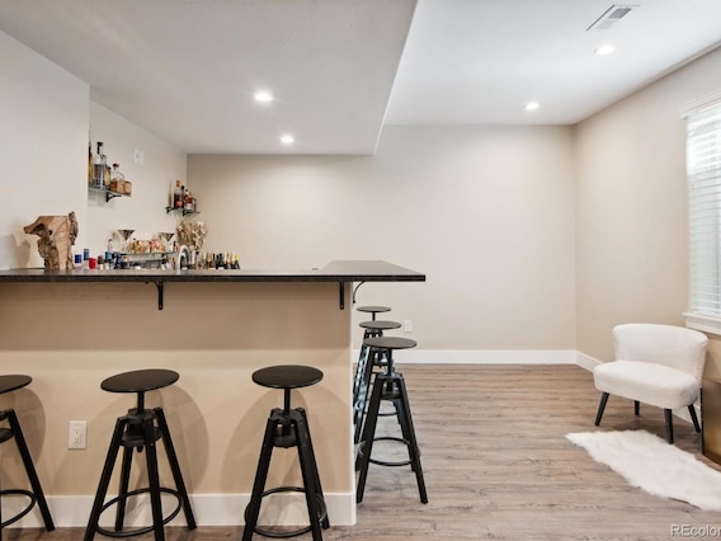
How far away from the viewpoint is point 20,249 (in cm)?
202

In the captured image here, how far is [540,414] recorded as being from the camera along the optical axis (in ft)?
10.4

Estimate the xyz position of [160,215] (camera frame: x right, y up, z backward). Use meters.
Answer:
(-1.97, 0.54, -3.88)

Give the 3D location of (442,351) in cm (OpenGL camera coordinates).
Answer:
(92, -91, -458)

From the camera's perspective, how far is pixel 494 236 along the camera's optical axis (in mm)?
4600

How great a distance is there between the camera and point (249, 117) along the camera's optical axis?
3285 millimetres

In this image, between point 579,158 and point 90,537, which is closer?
point 90,537

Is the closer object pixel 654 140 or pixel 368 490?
pixel 368 490

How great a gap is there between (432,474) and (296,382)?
3.96 feet

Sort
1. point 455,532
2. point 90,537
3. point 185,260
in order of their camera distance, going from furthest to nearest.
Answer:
1. point 185,260
2. point 455,532
3. point 90,537

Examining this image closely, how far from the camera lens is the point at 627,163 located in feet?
12.3

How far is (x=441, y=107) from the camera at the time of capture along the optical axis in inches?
156

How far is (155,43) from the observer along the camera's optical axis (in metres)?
2.07

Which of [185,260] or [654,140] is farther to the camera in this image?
[185,260]

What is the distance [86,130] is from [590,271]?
4.62 metres

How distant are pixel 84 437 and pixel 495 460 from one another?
7.29 feet

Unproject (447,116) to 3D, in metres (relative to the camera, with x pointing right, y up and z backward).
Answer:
(0.90, 1.61, -4.23)

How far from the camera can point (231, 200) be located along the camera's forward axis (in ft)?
15.2

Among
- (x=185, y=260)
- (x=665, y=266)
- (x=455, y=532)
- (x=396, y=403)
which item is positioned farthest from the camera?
(x=185, y=260)

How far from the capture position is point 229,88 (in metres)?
2.66

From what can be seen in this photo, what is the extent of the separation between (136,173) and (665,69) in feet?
14.3

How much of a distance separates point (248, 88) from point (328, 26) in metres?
0.93

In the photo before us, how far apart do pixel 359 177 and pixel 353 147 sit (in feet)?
1.37
